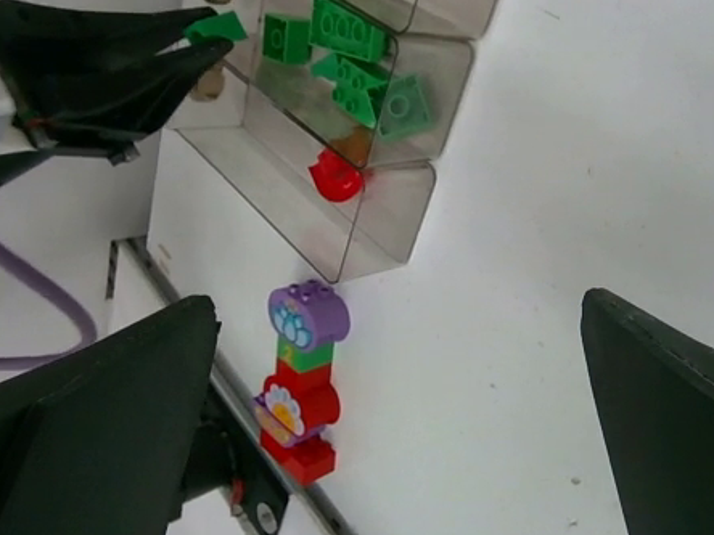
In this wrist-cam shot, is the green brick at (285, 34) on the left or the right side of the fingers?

left

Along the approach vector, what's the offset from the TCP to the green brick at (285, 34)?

31.5 cm

